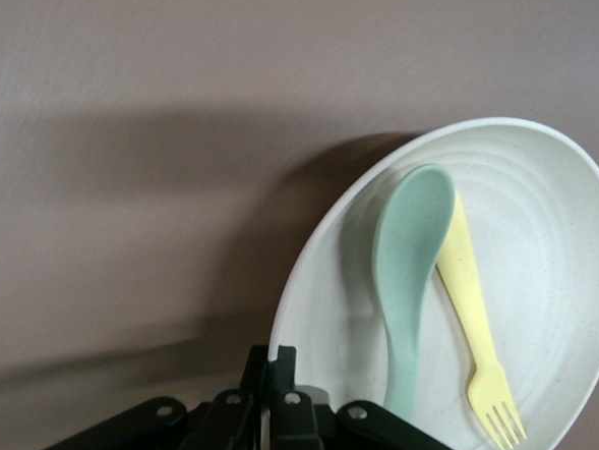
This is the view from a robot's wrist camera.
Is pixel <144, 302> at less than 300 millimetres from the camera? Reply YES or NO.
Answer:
YES
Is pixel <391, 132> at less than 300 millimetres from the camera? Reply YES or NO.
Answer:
YES
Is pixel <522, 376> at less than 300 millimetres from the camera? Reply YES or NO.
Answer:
YES
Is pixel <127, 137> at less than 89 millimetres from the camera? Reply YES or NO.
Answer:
NO
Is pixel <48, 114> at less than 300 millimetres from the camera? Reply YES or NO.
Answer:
YES
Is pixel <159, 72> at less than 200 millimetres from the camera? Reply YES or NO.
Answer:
YES
